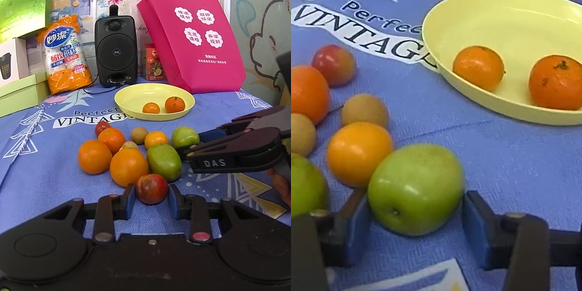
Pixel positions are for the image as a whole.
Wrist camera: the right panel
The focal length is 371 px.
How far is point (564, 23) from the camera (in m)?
0.332
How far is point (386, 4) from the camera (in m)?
0.372
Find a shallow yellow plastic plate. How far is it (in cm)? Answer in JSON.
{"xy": [535, 15], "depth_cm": 34.4}
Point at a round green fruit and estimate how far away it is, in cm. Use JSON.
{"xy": [414, 188], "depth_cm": 12.8}
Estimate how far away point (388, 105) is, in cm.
24.0
